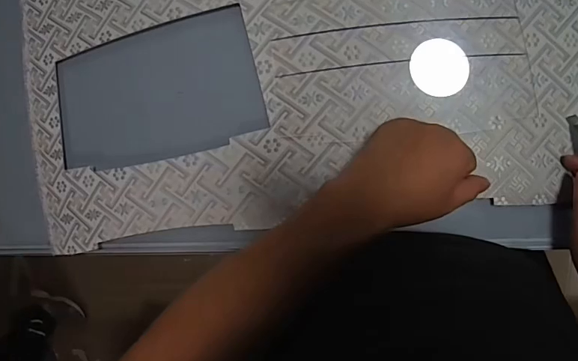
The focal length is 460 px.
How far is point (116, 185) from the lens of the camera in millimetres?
525

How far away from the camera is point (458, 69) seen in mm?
1656

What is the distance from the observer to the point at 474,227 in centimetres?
45.6

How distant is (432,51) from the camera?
1658mm

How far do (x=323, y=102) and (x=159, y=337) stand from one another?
0.28 meters

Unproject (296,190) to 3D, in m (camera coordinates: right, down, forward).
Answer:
(0.008, 0.010, 0.488)

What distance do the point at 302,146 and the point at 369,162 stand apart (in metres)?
0.14

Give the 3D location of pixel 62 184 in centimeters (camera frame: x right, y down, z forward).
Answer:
(-29.0, -0.2, 54.2)

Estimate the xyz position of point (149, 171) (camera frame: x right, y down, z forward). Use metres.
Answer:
(-0.160, -0.012, 0.518)

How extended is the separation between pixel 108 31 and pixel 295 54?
0.23 m

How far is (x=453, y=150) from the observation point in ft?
1.17

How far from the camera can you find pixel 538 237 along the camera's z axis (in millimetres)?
450

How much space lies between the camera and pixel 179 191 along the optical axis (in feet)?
1.69

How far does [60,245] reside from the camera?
0.56 meters

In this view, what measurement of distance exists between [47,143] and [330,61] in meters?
0.37

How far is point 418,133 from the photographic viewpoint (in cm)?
36.1
